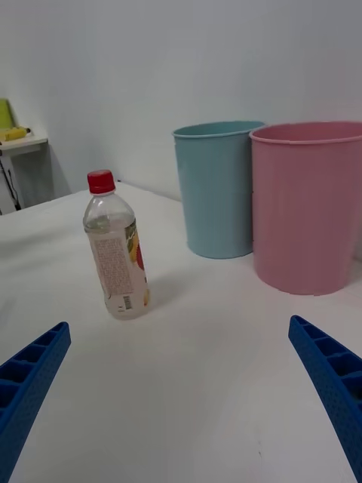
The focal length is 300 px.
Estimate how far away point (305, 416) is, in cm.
28.2
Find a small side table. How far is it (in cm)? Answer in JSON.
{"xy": [18, 144], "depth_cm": 152.1}
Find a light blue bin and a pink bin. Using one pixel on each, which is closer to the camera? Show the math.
Light blue bin: pixel (216, 189), depth ≈ 48.3 cm
Pink bin: pixel (309, 205), depth ≈ 37.2 cm
Comparison: 37.2 < 48.3
Closer: pink bin
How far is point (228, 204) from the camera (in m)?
0.494
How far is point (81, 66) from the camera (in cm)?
102.3
